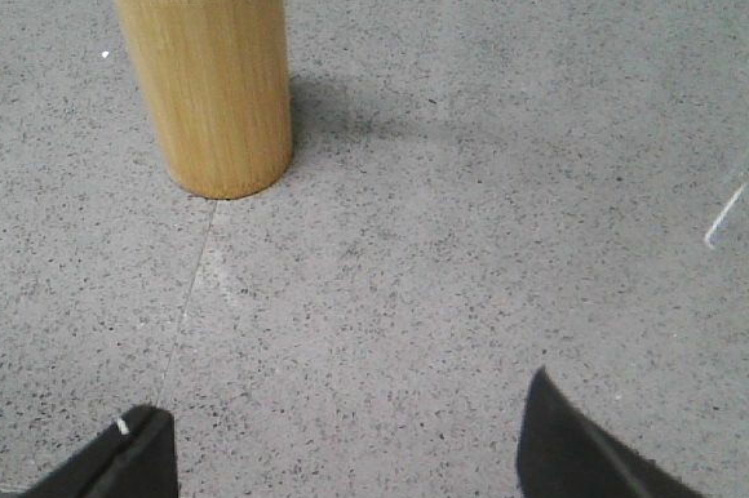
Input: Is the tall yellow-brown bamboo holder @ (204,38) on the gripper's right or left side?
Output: Left.
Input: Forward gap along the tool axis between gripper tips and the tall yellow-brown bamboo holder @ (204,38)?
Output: 20.4 cm.
